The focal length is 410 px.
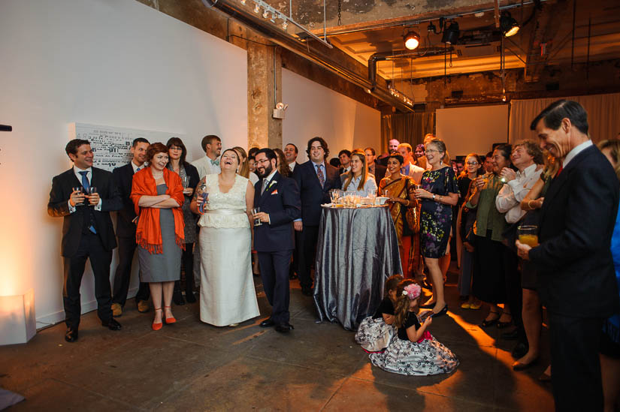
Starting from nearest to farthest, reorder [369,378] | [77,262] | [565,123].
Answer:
[565,123] < [369,378] < [77,262]

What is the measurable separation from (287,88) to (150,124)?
11.5 feet

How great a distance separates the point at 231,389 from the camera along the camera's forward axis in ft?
8.79

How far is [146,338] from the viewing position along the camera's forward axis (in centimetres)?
354

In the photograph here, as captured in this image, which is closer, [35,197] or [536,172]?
[536,172]

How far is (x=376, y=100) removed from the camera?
45.4ft

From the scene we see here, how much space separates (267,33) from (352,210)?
300 cm

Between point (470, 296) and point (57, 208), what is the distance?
13.0 feet

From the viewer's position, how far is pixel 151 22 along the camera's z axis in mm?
4910

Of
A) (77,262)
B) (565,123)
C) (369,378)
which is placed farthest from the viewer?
(77,262)

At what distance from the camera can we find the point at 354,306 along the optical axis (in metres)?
3.67

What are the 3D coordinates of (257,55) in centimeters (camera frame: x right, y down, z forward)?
(-87, -250, 686)

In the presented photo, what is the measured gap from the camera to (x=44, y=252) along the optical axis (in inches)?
153

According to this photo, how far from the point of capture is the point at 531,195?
286 centimetres

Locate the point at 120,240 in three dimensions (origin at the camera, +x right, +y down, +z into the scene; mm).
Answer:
(-1923, 351, 4211)

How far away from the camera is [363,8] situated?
608 cm

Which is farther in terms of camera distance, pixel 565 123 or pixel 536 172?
pixel 536 172

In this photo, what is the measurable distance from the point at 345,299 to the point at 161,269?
1.67 meters

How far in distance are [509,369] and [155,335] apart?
2.84 meters

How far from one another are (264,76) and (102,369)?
5208 mm

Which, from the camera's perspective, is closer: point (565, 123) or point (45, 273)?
point (565, 123)

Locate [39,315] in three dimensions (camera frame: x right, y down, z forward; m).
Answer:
(-2.51, 1.02, 3.85)

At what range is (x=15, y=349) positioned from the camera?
3.33 metres
